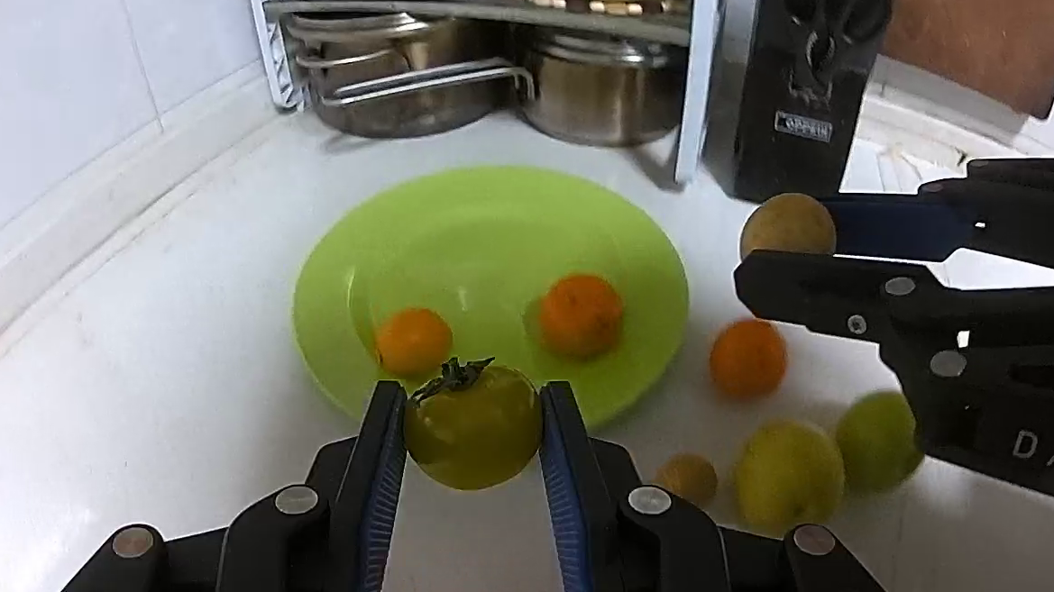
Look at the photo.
### Putting the orange seen at (580, 313) and the yellow fruit seen at (791, 463) in a lunchbox without changing their sideways order in the image, on which side does the orange seen at (580, 313) end up: right or left?
left

### If the yellow fruit seen at (791, 463) is towed to the left on screen, is it being pulled toward the orange seen at (580, 313)?
yes

